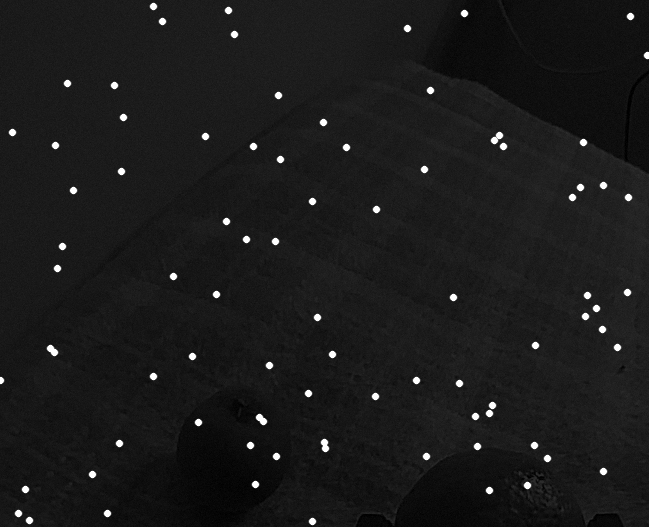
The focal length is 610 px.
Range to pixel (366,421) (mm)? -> 154
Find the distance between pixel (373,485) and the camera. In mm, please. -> 140
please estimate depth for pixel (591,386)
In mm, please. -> 180
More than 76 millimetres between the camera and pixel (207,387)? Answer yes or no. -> yes
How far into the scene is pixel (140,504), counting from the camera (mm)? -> 126
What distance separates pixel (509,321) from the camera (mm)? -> 198
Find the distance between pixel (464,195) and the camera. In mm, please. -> 254
